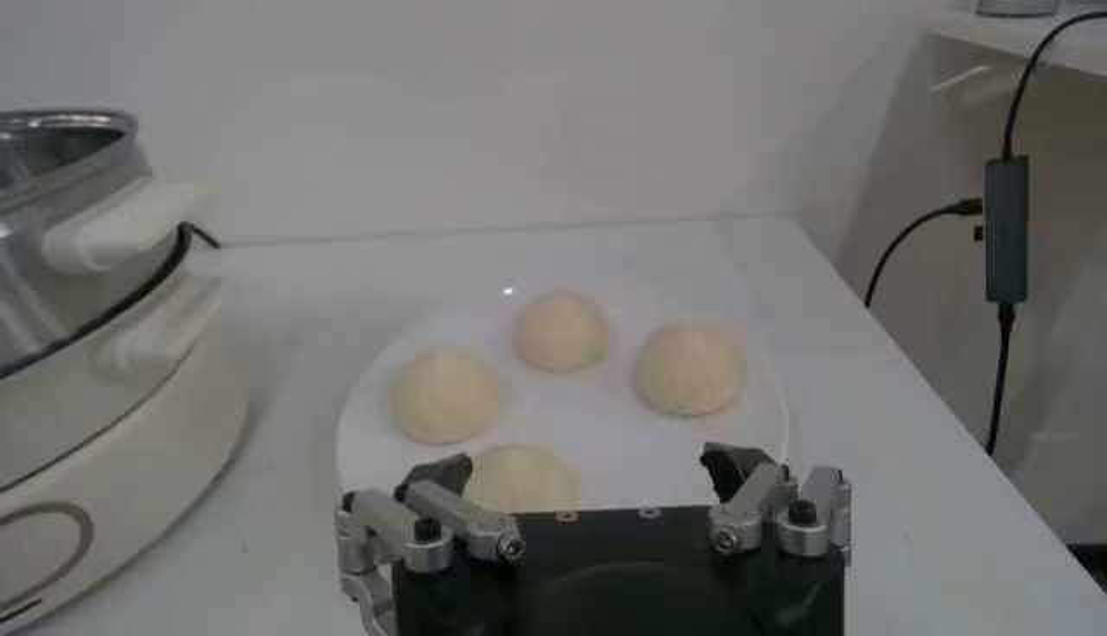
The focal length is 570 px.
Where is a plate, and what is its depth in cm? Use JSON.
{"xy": [578, 412], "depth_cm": 42.2}
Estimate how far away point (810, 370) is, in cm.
45.6
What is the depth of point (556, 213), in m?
0.70
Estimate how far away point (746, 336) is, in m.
0.50
